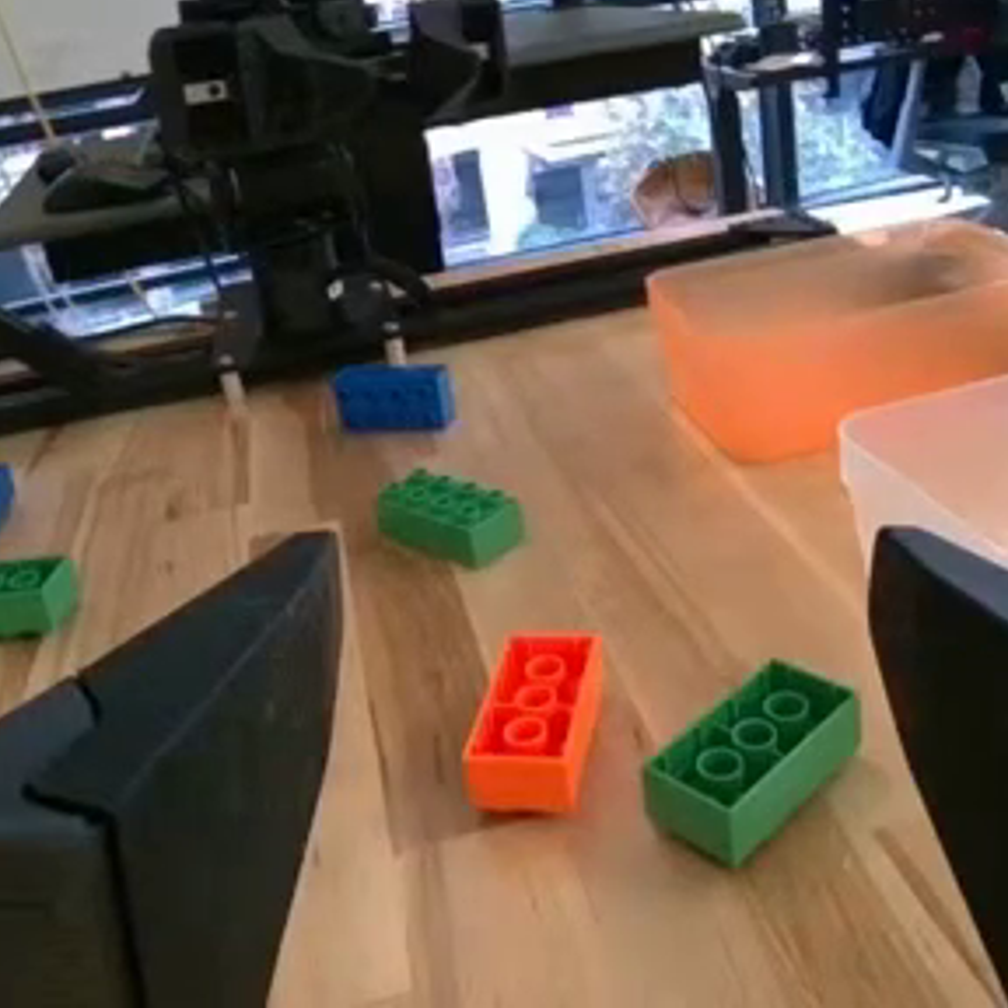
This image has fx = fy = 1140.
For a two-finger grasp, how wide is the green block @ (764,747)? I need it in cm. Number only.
3.8
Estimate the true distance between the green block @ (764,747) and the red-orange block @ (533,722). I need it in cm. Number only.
7.1
